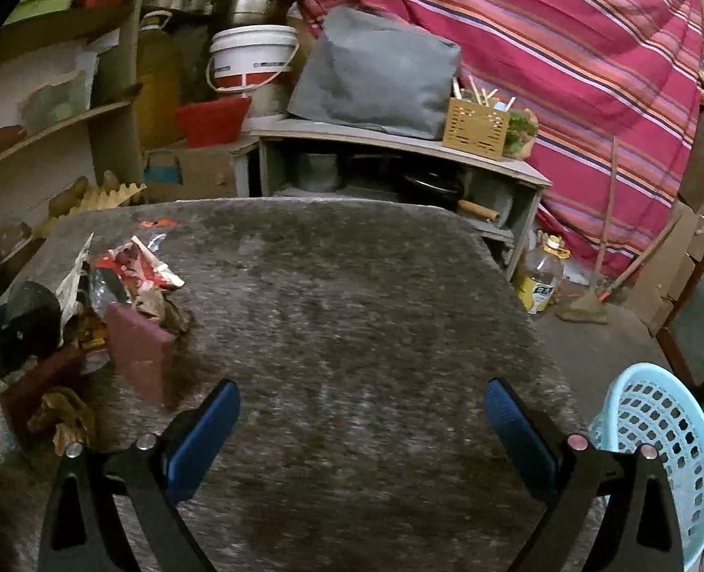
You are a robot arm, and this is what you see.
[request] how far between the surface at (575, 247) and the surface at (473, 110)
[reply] 875 mm
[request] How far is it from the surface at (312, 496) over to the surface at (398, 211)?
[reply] 364 mm
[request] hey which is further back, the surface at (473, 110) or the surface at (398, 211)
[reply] The surface at (473, 110)
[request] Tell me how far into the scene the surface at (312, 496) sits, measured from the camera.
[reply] 134 mm
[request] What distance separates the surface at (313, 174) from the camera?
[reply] 828 mm
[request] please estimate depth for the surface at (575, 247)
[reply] 1053 mm
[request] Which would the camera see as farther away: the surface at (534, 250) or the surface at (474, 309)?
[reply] The surface at (534, 250)
